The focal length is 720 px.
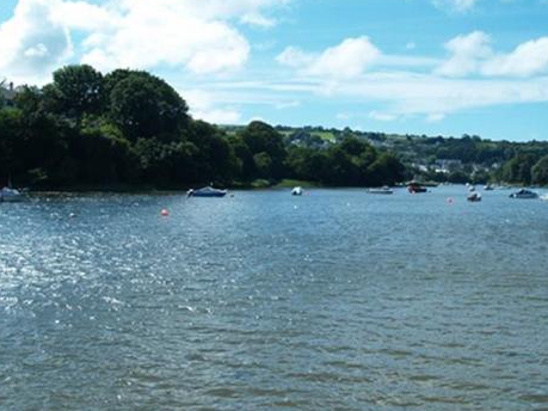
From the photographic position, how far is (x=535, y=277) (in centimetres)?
3009

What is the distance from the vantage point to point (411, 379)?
1425 centimetres

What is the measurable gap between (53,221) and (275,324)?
4572cm

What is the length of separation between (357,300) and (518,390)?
10.5 metres

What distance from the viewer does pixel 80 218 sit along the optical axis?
66210 mm

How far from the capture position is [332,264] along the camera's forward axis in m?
34.3

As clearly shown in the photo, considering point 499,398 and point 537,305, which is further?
point 537,305

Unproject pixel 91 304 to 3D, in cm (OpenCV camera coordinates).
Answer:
(-567, 307, 2302)

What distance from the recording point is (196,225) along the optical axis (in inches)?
2463

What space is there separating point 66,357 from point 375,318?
862 centimetres

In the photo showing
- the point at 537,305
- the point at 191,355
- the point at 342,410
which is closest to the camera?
the point at 342,410

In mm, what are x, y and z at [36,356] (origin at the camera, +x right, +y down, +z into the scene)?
(-5176, 3300, 16280)

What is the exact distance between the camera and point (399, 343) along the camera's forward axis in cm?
1732

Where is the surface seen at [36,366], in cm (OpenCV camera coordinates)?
(-492, 334, 1548)

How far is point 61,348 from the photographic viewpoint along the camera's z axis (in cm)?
1710

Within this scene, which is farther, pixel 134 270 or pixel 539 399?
pixel 134 270

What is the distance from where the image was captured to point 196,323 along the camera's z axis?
19.9m

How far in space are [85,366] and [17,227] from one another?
4182 centimetres

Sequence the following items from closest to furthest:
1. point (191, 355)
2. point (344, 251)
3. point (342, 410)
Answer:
point (342, 410), point (191, 355), point (344, 251)

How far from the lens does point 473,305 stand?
23.0m

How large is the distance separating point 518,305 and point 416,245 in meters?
22.7

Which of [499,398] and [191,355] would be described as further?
[191,355]

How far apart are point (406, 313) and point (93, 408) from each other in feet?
36.5
